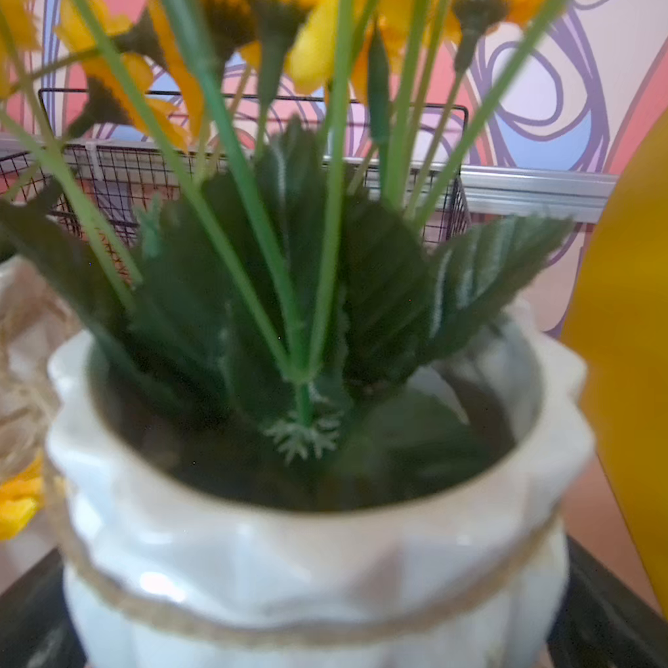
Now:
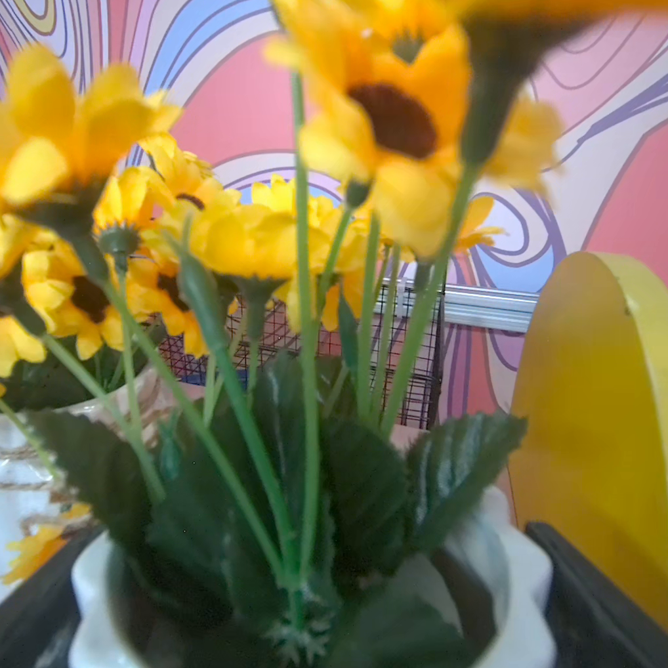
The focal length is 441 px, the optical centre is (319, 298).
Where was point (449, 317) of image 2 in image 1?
[461, 204]
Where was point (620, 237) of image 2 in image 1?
out of view
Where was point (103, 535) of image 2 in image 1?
on the gripper
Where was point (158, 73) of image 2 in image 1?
out of view
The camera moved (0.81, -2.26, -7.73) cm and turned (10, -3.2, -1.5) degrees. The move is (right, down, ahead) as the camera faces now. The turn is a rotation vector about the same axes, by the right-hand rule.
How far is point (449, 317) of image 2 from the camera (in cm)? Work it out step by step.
Match in image 1: (461, 204)
Lens distortion: small
Without the rotation = (461, 204) rotated by (-10, 3.2, 1.5) degrees = (487, 285)
Shift in x = 487 - 449 = 38 px
Pixels from centre = 487 - 319 = 168 px
Depth = (focal length * move right - pixels from centre * move ahead) / shift = (441 * 0.81 - 168 * (-7.73)) / 38 = (357.21 - (-1298.64)) / 38 = 1655.85 / 38 = 43.6 cm
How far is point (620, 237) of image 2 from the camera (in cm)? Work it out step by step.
Match in image 1: out of view, so can't triangulate
Depth by eye ~ 40.7 cm
